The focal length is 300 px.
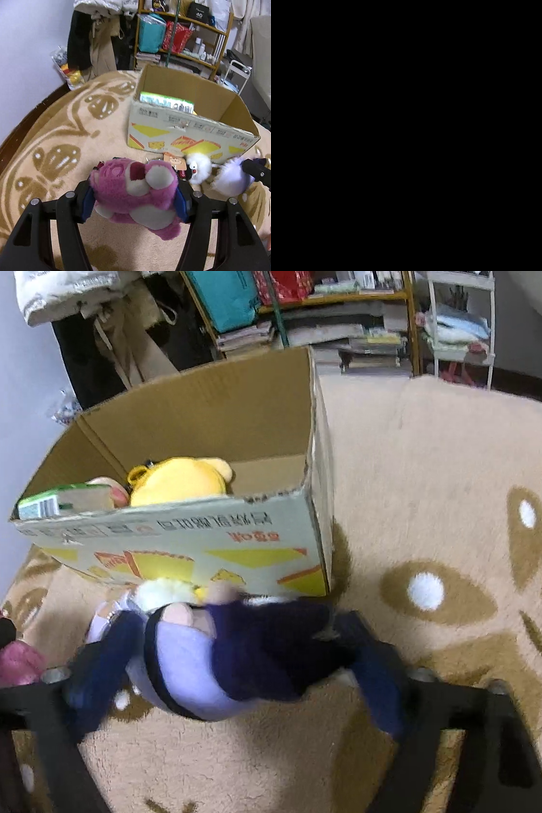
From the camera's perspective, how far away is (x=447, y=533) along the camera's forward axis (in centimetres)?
20.2

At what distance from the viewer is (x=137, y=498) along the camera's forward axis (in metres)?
0.231

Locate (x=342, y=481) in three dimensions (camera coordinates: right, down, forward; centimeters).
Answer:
(6.4, -5.3, 25.6)

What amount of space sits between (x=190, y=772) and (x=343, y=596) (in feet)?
0.544

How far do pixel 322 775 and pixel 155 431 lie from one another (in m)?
0.317

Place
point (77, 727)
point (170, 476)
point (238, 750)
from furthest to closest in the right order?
1. point (170, 476)
2. point (238, 750)
3. point (77, 727)

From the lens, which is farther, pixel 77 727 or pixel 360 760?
pixel 360 760

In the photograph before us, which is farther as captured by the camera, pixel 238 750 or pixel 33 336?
pixel 33 336

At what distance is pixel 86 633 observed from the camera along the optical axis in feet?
0.764

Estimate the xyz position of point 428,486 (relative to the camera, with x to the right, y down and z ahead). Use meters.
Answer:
(0.137, -0.046, 0.229)

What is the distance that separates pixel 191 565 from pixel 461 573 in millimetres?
187

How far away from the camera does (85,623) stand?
0.242 meters

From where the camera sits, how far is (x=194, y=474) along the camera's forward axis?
0.784 ft

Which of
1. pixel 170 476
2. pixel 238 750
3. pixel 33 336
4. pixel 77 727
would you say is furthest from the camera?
pixel 33 336

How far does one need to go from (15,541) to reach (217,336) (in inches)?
42.51

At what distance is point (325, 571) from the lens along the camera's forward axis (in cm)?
17.2

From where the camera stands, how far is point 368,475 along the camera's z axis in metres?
0.252

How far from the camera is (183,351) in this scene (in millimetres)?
923

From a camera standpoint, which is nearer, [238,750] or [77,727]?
[77,727]

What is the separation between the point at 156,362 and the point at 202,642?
1.073 meters

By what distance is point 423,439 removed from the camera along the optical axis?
26.0 cm

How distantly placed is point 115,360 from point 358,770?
1.156m

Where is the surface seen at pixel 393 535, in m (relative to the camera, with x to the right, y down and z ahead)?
(0.094, -0.004, 0.214)
